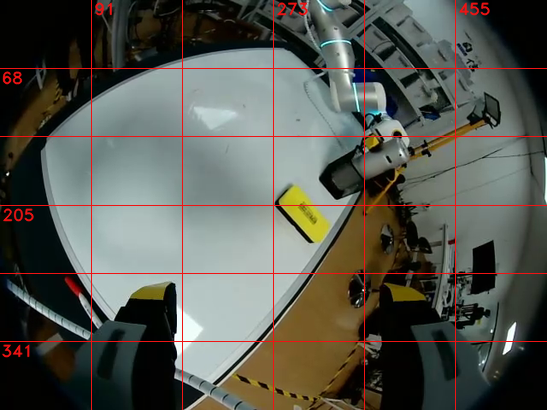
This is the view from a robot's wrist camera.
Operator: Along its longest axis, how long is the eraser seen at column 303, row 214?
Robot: 11.5 cm
